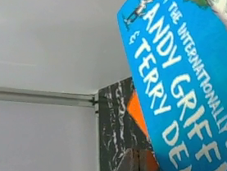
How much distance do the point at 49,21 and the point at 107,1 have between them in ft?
0.325

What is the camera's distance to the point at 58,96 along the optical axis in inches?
36.59

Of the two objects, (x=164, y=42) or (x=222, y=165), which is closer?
(x=222, y=165)

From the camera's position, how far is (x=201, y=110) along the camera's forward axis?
119 millimetres

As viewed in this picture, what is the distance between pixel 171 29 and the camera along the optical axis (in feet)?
0.455

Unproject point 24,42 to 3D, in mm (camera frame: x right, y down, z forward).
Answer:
(-146, -70, 553)

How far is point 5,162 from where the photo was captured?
0.831 metres

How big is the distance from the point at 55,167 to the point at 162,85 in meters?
0.816

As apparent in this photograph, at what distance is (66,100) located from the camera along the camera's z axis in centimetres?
94.3

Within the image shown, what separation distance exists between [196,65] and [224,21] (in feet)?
0.064

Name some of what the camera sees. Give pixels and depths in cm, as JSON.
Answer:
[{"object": "bright blue book", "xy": [206, 119], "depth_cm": 11.6}]

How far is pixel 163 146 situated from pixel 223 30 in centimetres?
5.1

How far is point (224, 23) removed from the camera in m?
0.117

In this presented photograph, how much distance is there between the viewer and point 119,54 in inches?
24.74

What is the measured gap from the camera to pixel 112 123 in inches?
33.18

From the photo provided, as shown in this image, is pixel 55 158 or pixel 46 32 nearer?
pixel 46 32

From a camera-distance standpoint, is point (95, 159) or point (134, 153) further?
point (95, 159)

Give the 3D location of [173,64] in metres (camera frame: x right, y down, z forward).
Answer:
(0.025, -0.009, 0.134)
